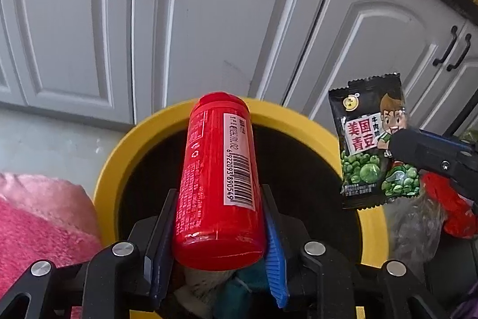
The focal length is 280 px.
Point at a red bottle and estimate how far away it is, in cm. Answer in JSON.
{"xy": [219, 216], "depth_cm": 8.9}
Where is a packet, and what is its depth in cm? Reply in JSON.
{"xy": [368, 111], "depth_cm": 14.7}
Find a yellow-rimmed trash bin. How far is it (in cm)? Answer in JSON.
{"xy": [298, 155], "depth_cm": 31.8}
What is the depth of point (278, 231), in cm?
8.8
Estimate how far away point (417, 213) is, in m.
0.67
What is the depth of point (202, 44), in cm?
59.6
